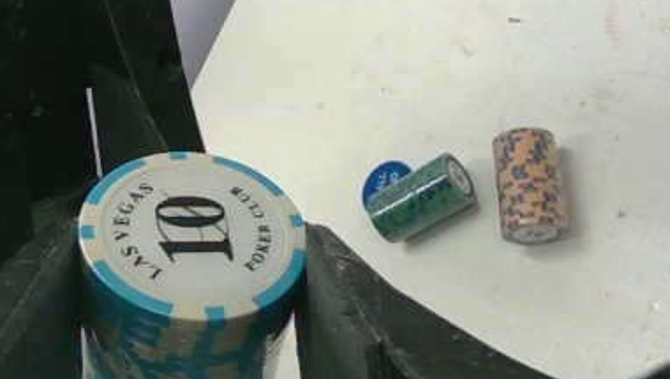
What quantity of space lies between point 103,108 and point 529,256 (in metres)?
0.381

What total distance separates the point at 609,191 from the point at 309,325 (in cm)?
42.1

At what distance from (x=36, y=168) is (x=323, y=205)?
1.542 feet

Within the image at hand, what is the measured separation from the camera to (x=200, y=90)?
87.4 centimetres

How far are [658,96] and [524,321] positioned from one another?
0.539 ft

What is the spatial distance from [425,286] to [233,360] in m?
0.455

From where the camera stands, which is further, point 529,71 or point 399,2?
point 399,2

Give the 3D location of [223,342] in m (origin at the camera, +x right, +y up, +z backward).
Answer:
(-0.018, -0.025, -0.124)

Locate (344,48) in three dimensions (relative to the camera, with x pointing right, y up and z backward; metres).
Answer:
(0.007, 0.134, -0.730)

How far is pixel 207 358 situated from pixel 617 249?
0.414 metres

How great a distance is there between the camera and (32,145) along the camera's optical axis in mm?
204

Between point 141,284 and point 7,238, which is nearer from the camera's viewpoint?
point 141,284

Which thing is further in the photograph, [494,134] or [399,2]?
[399,2]

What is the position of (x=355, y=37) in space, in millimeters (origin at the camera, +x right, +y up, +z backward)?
(17, 143, -725)

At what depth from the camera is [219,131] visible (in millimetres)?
818

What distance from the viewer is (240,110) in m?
0.807

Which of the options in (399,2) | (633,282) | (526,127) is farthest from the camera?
(399,2)

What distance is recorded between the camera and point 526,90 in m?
0.581

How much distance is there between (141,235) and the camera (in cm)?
12.6

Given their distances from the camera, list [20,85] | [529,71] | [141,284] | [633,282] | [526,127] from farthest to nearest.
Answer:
[529,71], [526,127], [633,282], [20,85], [141,284]

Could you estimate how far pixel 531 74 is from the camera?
0.583m

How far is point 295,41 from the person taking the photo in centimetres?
78.5

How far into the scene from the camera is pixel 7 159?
7.78 inches
